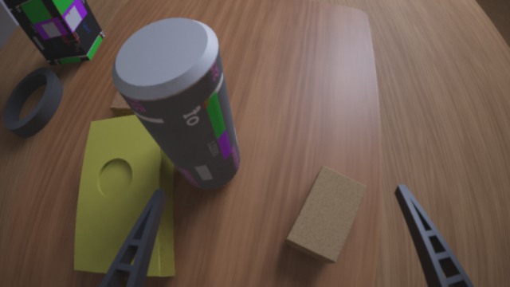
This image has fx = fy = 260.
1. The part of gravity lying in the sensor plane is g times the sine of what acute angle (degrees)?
26°
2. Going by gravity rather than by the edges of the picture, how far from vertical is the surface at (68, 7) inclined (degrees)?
0°
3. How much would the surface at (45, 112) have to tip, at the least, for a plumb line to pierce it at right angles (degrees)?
90°
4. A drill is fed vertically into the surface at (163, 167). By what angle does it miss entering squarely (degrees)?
89°
